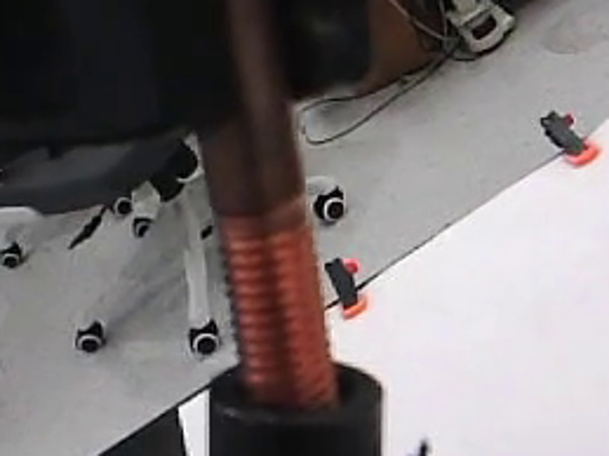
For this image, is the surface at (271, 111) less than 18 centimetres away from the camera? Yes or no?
yes
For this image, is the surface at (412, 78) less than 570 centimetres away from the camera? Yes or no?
yes
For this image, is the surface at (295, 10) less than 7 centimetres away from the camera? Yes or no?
no
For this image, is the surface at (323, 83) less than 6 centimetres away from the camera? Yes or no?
no
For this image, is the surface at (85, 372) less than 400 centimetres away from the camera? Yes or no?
yes
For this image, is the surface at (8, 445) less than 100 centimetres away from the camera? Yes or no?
no
